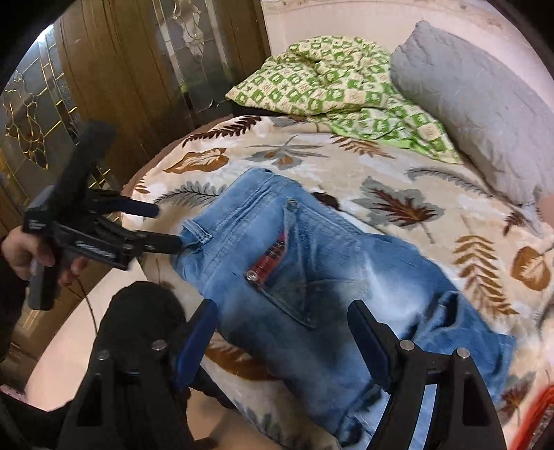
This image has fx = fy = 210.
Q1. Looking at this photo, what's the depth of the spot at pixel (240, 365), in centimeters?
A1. 19.6 cm or so.

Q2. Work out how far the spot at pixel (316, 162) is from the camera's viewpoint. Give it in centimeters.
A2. Its depth is about 37.7 cm.

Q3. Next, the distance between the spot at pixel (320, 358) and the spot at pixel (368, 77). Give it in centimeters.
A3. It's about 59.6 cm.

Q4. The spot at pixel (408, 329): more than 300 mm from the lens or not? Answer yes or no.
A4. no

